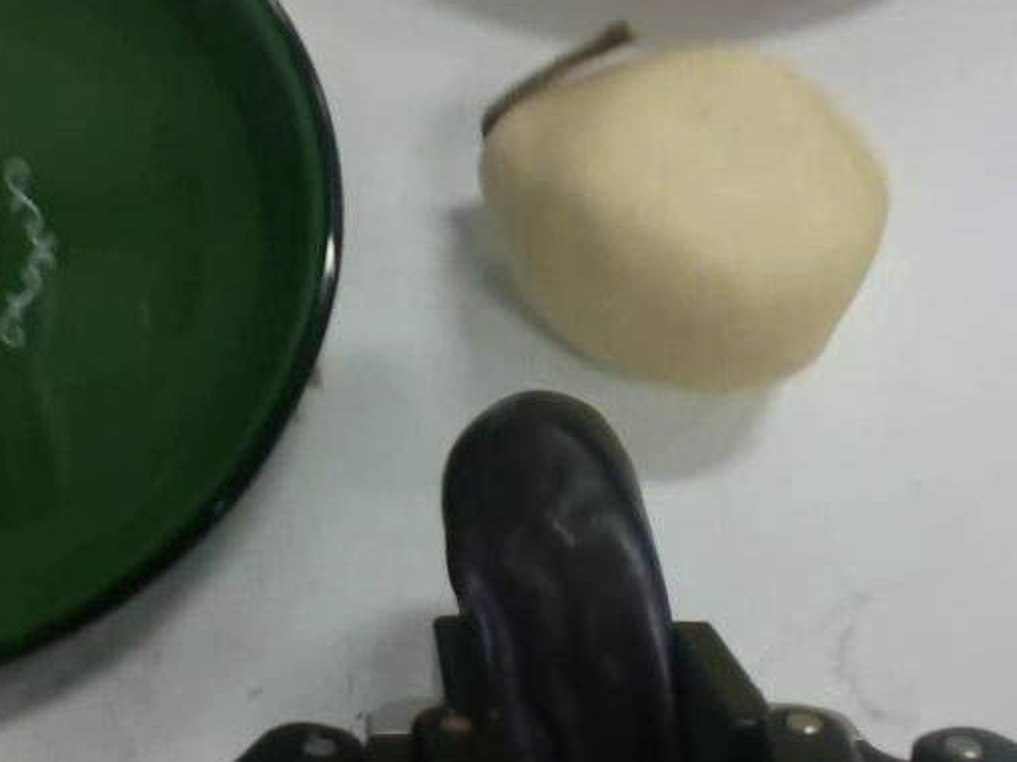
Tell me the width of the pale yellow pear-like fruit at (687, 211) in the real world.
around 3 in
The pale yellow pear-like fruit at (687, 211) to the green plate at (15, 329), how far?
around 7 in
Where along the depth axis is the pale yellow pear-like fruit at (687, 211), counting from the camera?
around 10 in
